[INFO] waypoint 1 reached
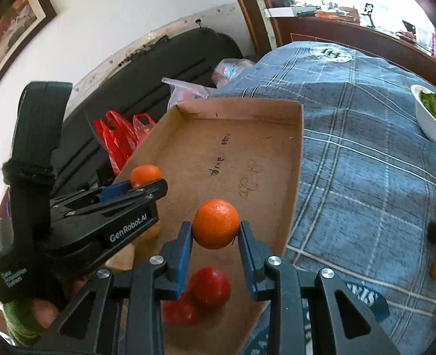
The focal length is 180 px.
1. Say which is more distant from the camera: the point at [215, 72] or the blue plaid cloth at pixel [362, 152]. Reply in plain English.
The point at [215, 72] lies farther out.
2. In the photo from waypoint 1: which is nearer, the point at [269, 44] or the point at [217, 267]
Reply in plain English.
That would be the point at [217, 267].
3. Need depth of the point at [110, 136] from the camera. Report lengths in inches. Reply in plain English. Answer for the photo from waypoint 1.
Looks like 30.7 inches.
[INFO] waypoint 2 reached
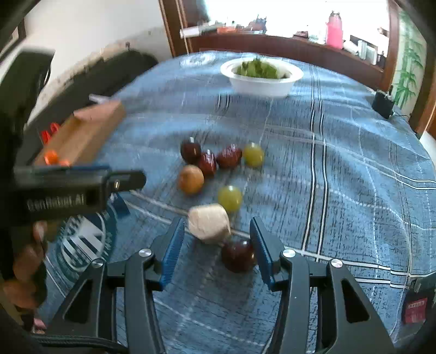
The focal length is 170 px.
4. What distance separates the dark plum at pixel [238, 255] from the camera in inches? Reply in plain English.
4.4 inches.
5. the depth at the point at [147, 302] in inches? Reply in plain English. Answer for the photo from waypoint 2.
Approximately 1.8 inches.
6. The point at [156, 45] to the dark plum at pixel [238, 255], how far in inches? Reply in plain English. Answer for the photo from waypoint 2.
The distance is about 66.8 inches.
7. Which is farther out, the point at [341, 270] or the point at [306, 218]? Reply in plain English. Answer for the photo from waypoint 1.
I think the point at [306, 218].
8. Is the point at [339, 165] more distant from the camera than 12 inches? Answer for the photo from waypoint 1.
nope
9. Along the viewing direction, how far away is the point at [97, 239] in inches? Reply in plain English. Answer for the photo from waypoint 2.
It's roughly 5.8 inches from the lens.
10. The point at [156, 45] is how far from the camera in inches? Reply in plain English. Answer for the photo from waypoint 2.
About 43.0 inches from the camera.
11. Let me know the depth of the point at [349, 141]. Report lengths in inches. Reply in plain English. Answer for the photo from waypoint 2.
Close to 7.4 inches.
